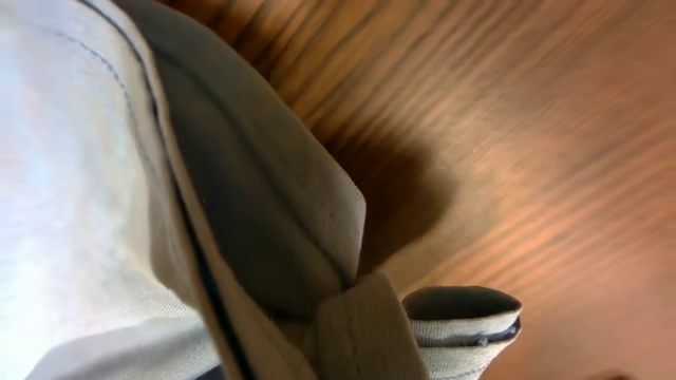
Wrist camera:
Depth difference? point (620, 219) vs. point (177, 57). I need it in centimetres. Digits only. 5.0
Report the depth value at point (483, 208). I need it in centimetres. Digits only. 14.3
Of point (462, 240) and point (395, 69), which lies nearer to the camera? point (395, 69)
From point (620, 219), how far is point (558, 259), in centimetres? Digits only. 3.1
